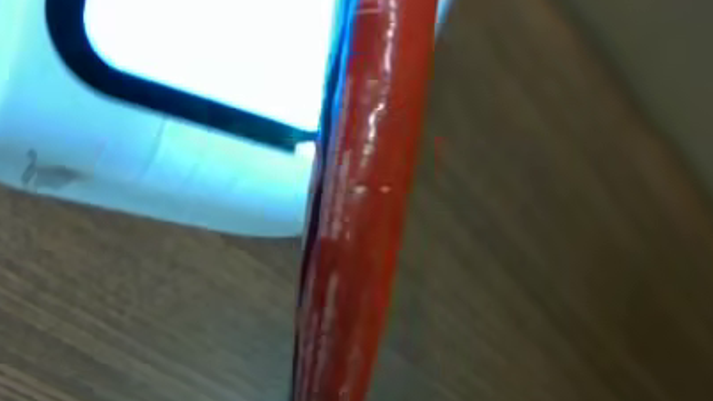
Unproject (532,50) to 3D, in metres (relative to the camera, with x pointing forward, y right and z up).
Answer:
(0.268, 0.079, 0.067)

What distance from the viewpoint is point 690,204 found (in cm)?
34.4

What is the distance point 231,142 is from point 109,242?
70 mm

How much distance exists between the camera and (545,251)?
280 millimetres

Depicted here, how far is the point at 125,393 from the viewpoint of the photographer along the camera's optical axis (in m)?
0.176

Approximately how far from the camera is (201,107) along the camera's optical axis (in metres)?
0.121

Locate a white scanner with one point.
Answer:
(164, 71)

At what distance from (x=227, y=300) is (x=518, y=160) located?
148mm

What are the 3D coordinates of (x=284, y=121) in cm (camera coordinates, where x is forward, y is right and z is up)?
(13.1, -1.7, 1.8)

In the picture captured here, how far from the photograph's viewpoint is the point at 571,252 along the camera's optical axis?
11.45 inches

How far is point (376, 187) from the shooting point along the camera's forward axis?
0.212 ft

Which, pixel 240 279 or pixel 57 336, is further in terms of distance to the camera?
pixel 240 279

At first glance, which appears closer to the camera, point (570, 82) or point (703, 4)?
point (703, 4)

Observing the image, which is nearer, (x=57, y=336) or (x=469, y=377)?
(x=57, y=336)

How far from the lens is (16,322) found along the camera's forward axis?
159 millimetres

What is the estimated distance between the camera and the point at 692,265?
0.348 m

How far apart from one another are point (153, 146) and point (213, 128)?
0.013 meters

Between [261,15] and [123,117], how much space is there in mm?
36
